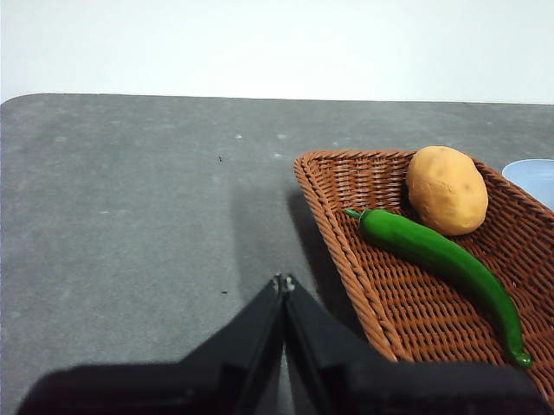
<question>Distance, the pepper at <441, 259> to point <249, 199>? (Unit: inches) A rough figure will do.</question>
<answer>8 in</answer>
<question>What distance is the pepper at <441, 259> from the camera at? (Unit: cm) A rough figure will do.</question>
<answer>30 cm</answer>
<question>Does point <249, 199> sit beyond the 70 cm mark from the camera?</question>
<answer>nope</answer>
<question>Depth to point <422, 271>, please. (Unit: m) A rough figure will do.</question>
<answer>0.32 m</answer>
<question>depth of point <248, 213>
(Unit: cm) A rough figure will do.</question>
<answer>40 cm</answer>
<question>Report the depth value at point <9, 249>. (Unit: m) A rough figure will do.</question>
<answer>0.33 m</answer>
